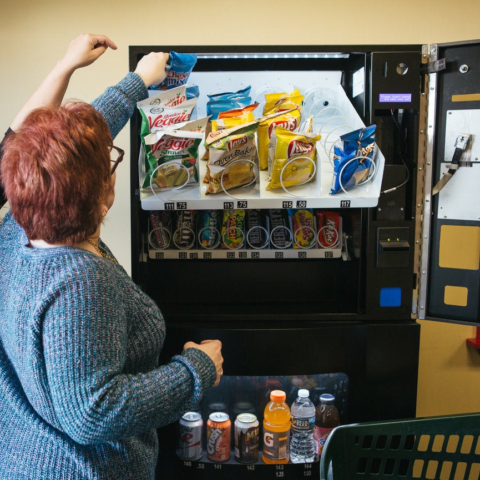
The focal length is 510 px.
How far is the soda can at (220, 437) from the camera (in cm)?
169.0
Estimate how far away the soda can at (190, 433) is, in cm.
167.1
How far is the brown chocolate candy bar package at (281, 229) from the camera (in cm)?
173.1
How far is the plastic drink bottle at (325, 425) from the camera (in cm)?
178.9
